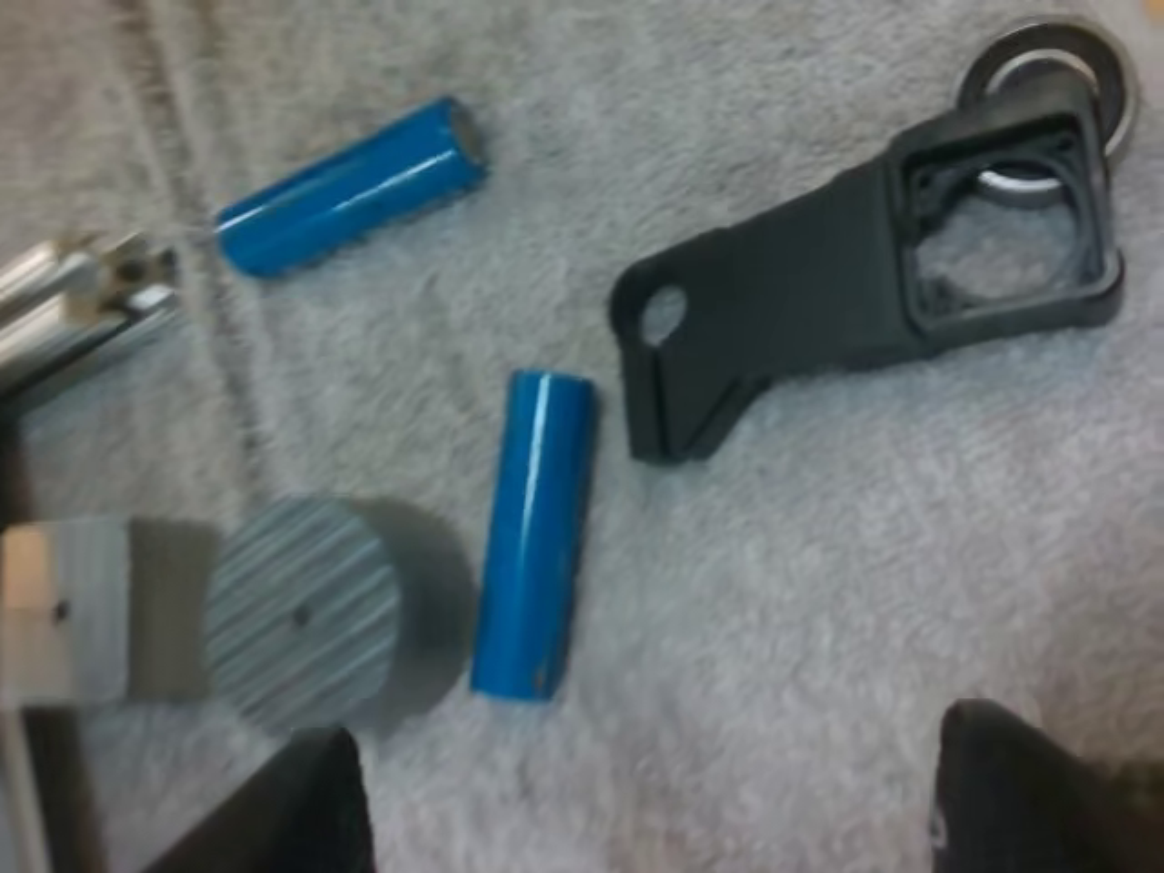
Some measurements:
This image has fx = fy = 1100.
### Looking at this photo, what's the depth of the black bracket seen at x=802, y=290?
0.203 m

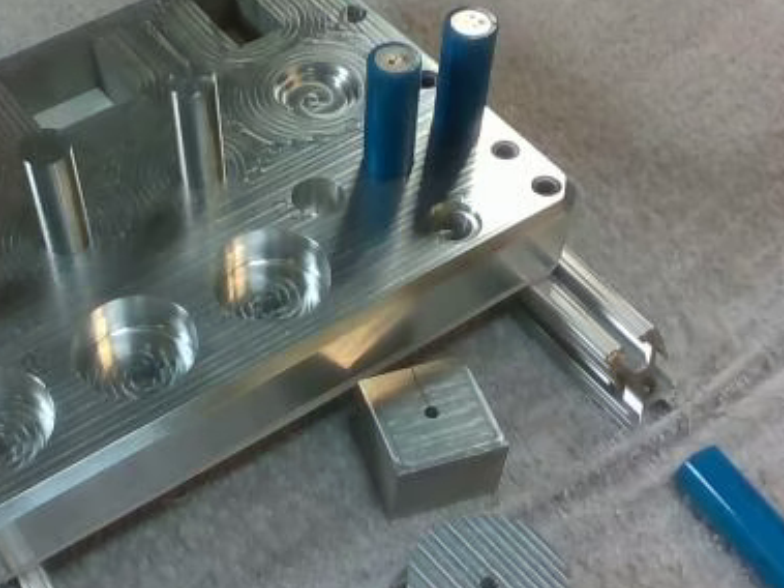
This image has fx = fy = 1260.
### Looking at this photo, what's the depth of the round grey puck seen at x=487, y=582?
0.384 m

